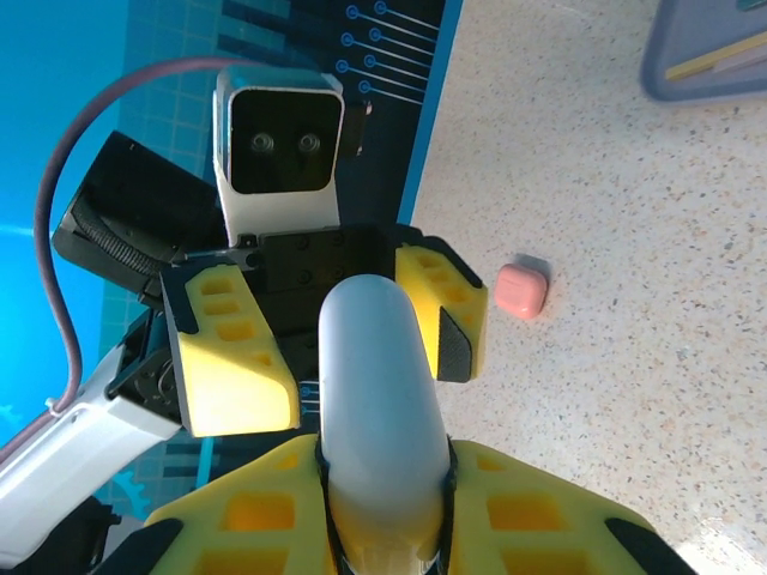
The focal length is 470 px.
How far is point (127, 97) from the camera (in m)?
0.604
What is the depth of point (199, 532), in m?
0.060
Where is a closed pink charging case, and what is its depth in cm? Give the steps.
Pixel: (523, 291)
Edges: (512, 314), (528, 268)
Size in the image = √((528 − 512)² + (314 − 268)²) = 49 px
True size ≈ 4.5 cm
Depth = focal length × true size ÷ size in the image = 470 × 4.5 ÷ 49 = 43.2 cm
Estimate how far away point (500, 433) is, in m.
0.450
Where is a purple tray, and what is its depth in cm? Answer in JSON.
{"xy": [707, 54], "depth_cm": 29.5}
